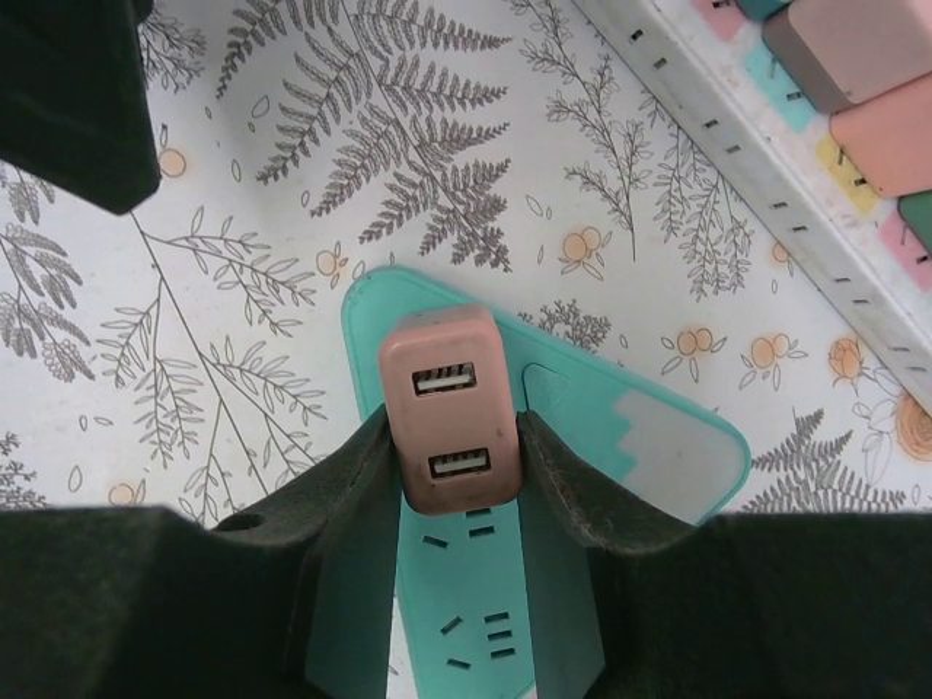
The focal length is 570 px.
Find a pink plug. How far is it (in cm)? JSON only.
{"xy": [441, 360], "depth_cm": 11.4}
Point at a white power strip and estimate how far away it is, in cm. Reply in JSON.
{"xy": [690, 66], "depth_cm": 19.5}
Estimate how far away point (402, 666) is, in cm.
20.7
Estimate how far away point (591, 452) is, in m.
0.173
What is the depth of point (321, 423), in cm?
19.6
